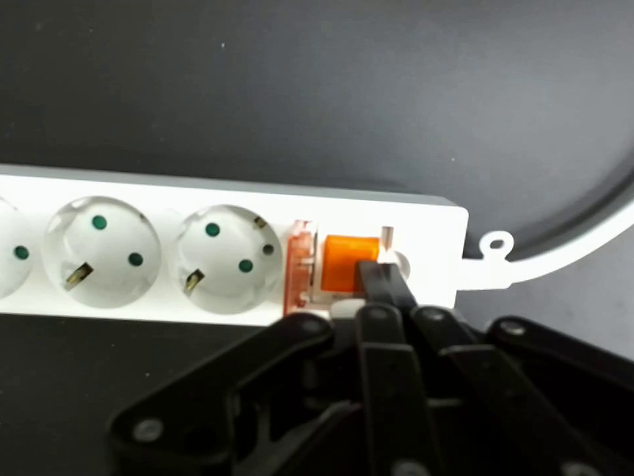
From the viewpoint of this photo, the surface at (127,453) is 8 cm away.
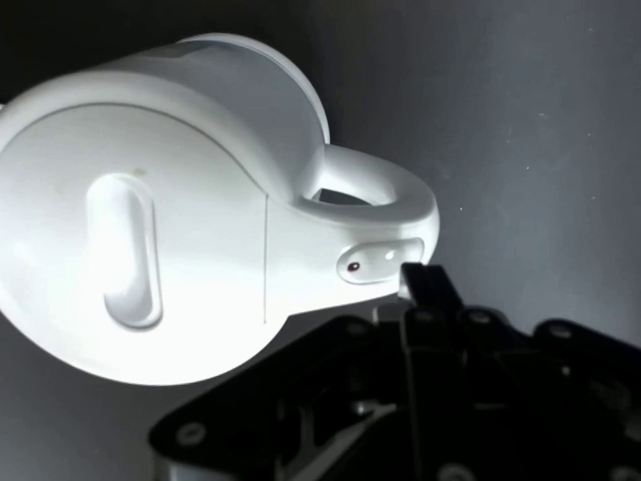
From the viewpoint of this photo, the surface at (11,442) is 47 cm away.
